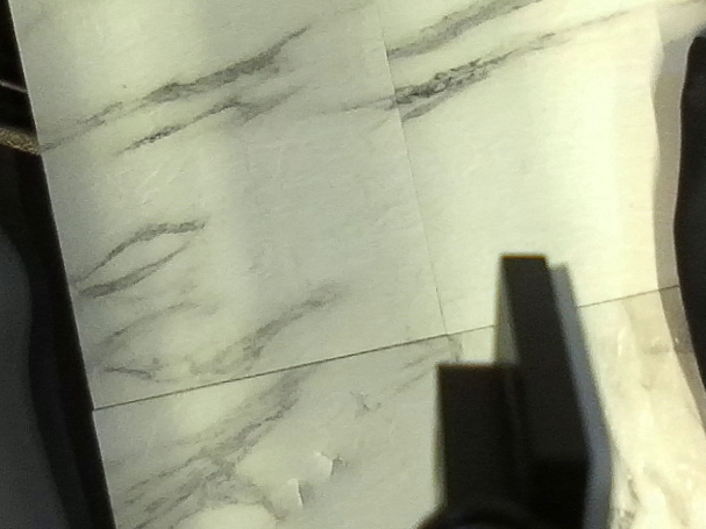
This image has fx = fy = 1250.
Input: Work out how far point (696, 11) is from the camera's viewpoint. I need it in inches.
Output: 19.6 inches
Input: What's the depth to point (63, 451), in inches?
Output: 21.3 inches
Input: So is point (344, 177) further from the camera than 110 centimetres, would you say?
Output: No
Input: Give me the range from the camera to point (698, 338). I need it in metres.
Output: 0.478 metres
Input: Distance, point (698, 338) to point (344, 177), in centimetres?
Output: 15.7 centimetres
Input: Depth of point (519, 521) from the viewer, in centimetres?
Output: 10.3 centimetres
